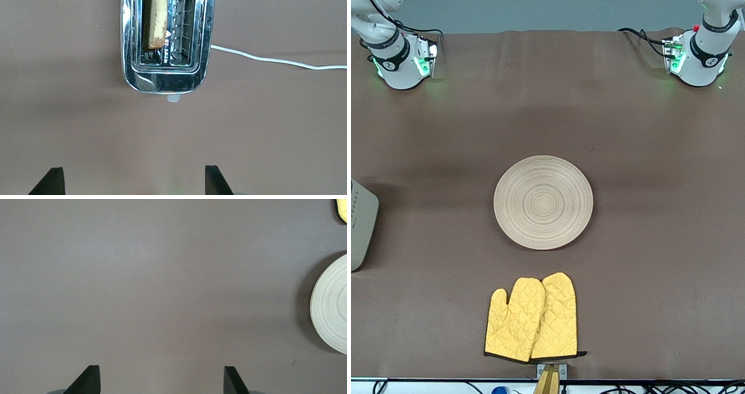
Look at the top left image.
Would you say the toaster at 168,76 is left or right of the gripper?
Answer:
Right
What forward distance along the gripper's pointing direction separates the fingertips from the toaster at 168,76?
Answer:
Approx. 10.2 inches
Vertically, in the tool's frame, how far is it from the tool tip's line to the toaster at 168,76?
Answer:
Up: 1.6 inches
